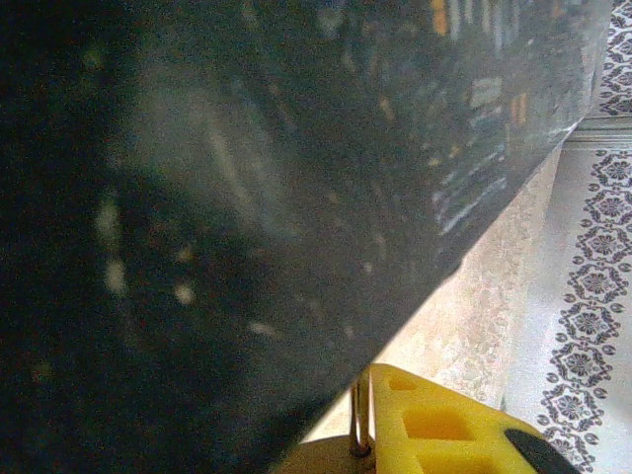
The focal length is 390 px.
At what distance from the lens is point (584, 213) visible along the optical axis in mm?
596

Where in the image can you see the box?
[248,197]

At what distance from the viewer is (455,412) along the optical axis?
0.228 ft

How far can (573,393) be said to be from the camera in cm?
53.1

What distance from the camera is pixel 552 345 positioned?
0.56 metres

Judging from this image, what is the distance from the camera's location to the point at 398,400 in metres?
0.07

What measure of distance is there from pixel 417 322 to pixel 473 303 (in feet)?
0.39

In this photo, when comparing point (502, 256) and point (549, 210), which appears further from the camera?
point (549, 210)

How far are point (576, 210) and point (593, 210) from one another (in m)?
0.02

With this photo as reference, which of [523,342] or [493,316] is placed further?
[523,342]

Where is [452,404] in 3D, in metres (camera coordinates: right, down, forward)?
(0.026, 0.030, 0.071)

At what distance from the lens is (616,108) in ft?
1.86

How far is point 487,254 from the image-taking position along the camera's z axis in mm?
357

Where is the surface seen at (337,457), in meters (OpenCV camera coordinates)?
(0.005, 0.043, 0.076)

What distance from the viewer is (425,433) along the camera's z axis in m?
0.07

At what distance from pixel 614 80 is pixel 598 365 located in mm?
390

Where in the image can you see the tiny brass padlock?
(314, 462)

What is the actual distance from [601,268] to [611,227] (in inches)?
2.53
